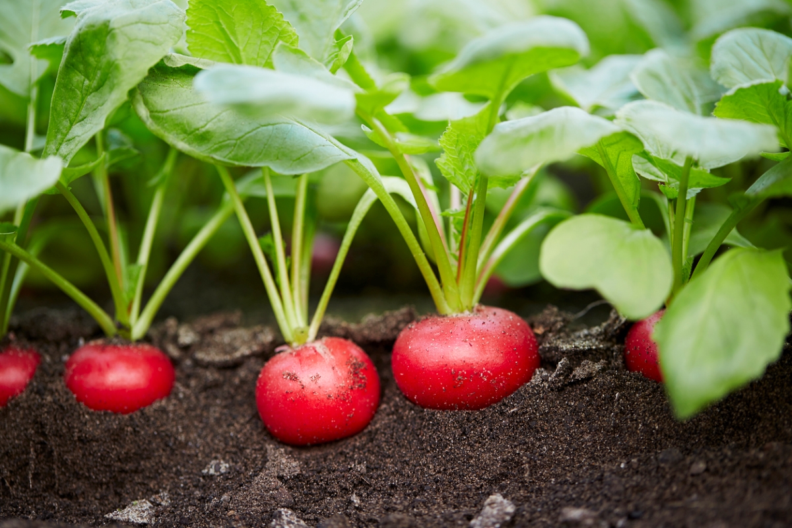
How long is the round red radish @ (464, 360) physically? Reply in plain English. Taking its longest dimension, the round red radish @ (464, 360) measures about 0.034 m.
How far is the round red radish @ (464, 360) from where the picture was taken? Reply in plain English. The round red radish @ (464, 360) lies at roughly 0.155 m from the camera.
